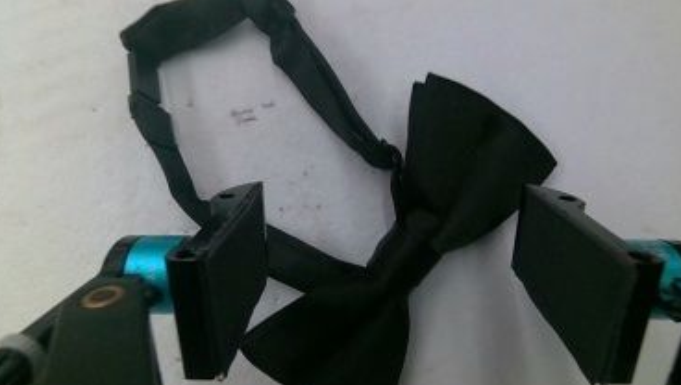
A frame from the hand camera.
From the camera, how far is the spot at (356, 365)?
4.4in

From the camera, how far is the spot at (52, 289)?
5.6in

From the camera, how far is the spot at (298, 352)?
4.3in

